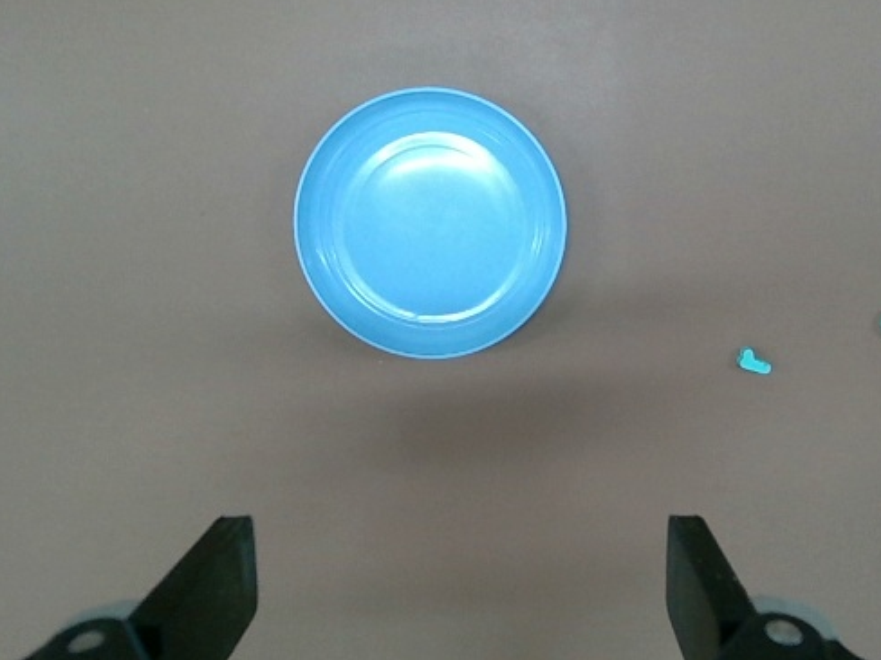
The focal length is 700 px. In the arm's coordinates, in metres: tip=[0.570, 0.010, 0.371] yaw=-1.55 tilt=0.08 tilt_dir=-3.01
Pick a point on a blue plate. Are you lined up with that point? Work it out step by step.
Blue plate: pixel (432, 206)
Where the gripper would land: (489, 269)
Offset right in the picture ≈ -0.042 m
Offset up in the picture ≈ 0.049 m
Picture right, in the arm's axes = (cos(yaw), sin(yaw)) = (cos(-1.55), sin(-1.55)) = (0.021, -1.000)
Picture up, in the arm's axes = (-sin(yaw), cos(yaw)) = (1.000, 0.021)
Move = offset right * picture right + offset up * picture up = -0.042 * (0.021, -1.000) + 0.049 * (1.000, 0.021) = (0.048, 0.043) m
Target = tip + move = (0.570, 0.010) + (0.048, 0.043) = (0.618, 0.053) m
Distance to move = sqrt(0.048^2 + 0.043^2) = 0.064 m
Lined up (within 0.02 m)? 0.064 >= 0.02, so no
